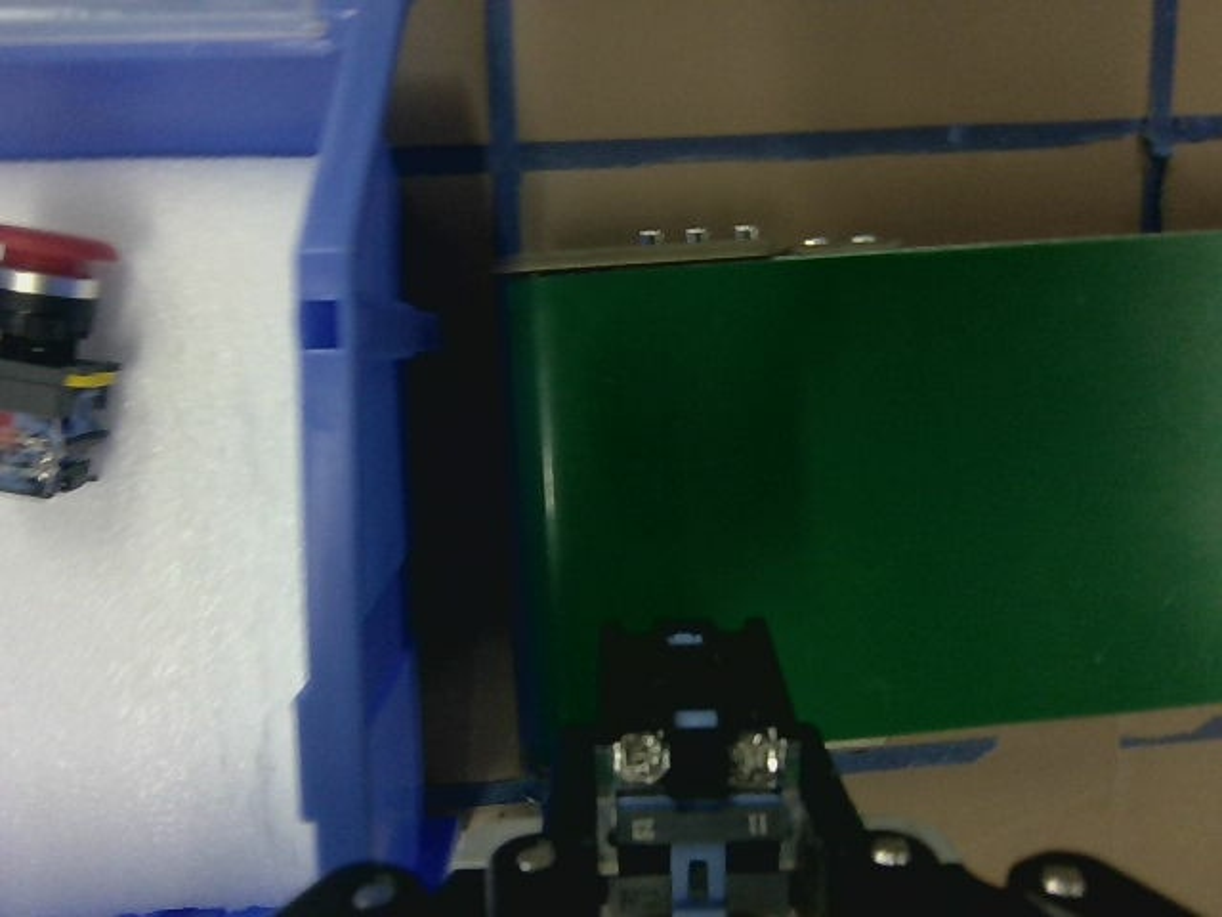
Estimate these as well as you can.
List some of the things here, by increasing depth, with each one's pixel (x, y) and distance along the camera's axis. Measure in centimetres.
green metal box: [980, 484]; 25.9 cm
red emergency stop button: [54, 255]; 26.4 cm

